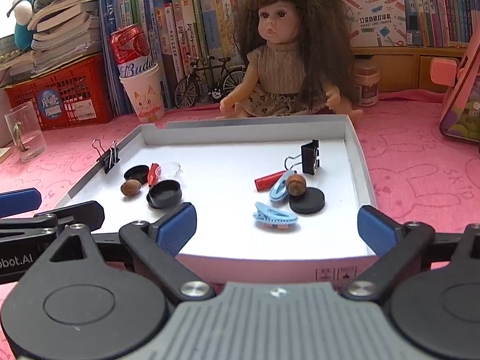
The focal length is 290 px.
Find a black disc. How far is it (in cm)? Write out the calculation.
Position in the image: (307, 201)
Opposite edges: (291, 209), (323, 194)
Apparent span = sqrt((323 - 291)^2 + (209 - 194)^2) = 35 px
True span: about 3.3 cm
Depth = focal length * true span / apparent span = 290 * 3.3 / 35 = 27.3 cm
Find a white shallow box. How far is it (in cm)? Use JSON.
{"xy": [356, 143], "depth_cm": 29.4}
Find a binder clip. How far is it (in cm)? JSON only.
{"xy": [310, 156], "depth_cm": 29.4}
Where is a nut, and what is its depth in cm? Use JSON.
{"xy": [295, 183], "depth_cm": 25.6}
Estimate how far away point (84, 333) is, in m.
0.034
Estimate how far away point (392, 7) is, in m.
0.444
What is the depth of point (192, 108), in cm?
52.7
